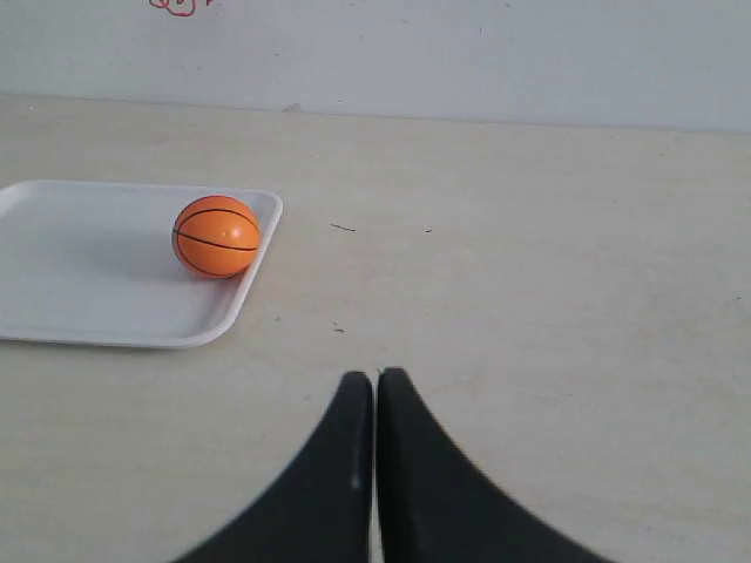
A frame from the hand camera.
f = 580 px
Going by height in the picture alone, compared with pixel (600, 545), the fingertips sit higher.
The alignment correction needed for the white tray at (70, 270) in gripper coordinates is 9 inches left and 4 inches down.
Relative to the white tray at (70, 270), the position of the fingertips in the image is lower.
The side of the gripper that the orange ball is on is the left.
